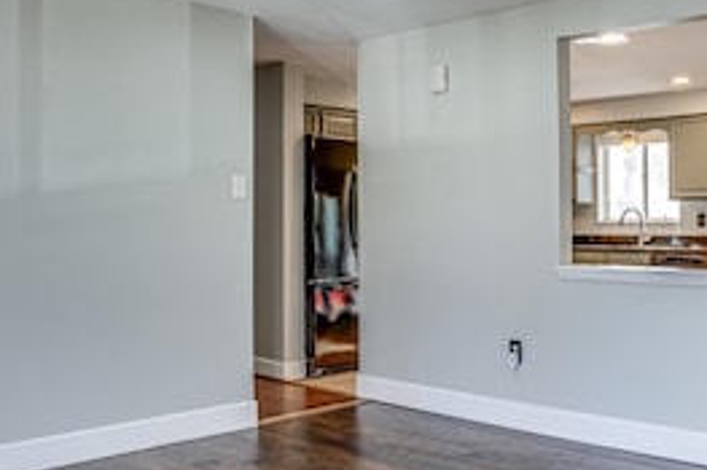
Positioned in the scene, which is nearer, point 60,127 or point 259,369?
point 60,127

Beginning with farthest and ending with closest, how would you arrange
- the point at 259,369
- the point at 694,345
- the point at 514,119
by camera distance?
the point at 259,369 → the point at 514,119 → the point at 694,345

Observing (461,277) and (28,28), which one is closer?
(28,28)

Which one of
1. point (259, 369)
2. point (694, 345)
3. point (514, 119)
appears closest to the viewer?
point (694, 345)

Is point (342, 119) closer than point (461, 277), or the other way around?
point (461, 277)

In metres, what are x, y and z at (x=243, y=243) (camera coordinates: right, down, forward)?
(-0.59, 0.04, 4.87)

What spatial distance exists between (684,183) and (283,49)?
3.81 meters

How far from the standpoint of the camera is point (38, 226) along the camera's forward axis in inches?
164

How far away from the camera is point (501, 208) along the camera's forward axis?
4.63 m

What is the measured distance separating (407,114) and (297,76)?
129 centimetres

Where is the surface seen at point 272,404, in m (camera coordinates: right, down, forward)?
(-0.47, 1.03, 5.37)

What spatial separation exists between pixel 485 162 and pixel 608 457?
1.71 metres

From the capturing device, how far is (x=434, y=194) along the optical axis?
5016 mm

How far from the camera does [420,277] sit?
5.08 meters

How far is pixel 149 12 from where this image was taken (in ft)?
14.7

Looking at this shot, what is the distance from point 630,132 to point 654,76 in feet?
4.25

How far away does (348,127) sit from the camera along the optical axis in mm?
6630

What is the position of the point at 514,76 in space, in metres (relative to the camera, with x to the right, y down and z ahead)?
(0.89, -0.87, 4.57)

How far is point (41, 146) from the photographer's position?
4.16 meters

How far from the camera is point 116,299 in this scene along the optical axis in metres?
4.41

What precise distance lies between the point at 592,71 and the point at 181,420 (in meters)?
3.85

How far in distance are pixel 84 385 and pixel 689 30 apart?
3870 millimetres

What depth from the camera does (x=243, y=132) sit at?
485 cm
